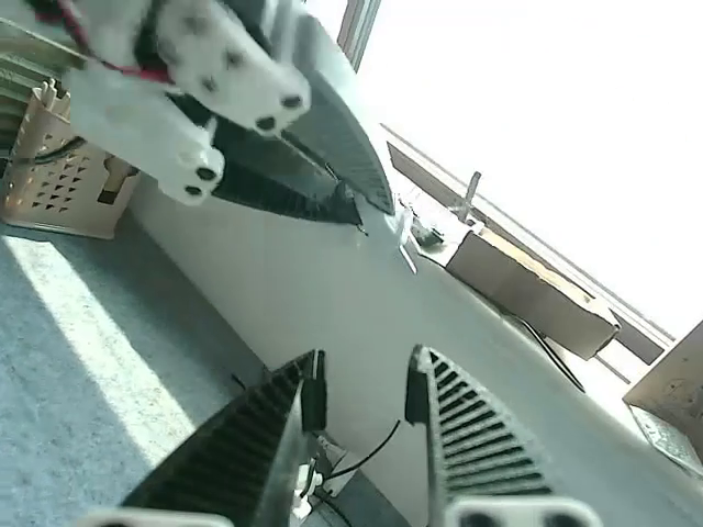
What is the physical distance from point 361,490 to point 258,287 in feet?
0.943

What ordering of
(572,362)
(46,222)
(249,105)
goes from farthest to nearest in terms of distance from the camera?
(46,222) > (572,362) > (249,105)

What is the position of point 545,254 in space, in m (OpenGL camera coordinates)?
(0.284, 0.015, -0.773)

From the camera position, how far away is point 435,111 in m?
0.838

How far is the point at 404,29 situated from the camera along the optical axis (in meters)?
0.844

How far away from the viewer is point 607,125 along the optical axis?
2.355ft

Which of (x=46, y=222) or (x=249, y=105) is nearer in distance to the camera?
(x=249, y=105)

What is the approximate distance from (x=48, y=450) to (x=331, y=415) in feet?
1.050

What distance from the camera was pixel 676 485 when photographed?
17.95 inches

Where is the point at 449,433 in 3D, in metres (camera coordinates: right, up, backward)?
(0.016, -0.032, -0.094)

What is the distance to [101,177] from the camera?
25.86 inches

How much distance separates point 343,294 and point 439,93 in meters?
0.420

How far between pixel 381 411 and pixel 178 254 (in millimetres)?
376

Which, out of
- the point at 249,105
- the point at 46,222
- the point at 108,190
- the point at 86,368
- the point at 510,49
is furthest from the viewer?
the point at 510,49

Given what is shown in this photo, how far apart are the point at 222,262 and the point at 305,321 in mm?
158

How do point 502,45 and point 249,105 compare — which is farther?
point 502,45

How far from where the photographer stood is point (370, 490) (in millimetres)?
567

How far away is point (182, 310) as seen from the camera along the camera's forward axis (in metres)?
0.629

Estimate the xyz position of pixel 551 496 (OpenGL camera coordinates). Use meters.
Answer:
(0.029, -0.036, -0.077)

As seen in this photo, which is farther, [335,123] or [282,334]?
[282,334]

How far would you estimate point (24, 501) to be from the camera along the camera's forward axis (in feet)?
1.145

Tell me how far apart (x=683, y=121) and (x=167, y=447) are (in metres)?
0.743

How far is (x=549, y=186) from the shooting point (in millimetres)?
766
